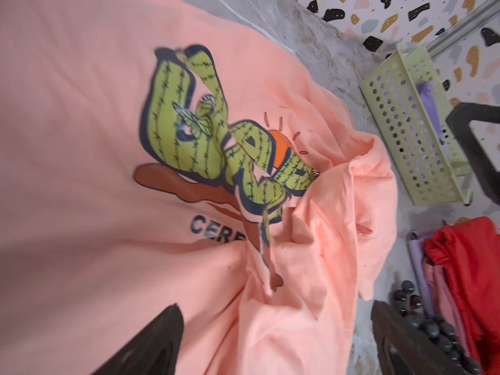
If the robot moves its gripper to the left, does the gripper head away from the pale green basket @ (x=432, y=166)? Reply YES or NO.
YES.

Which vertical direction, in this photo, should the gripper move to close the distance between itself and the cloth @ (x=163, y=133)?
Up.

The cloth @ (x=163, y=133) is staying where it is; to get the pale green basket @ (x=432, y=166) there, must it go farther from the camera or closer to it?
Closer.

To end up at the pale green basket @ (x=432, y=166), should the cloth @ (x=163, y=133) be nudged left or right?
Right.

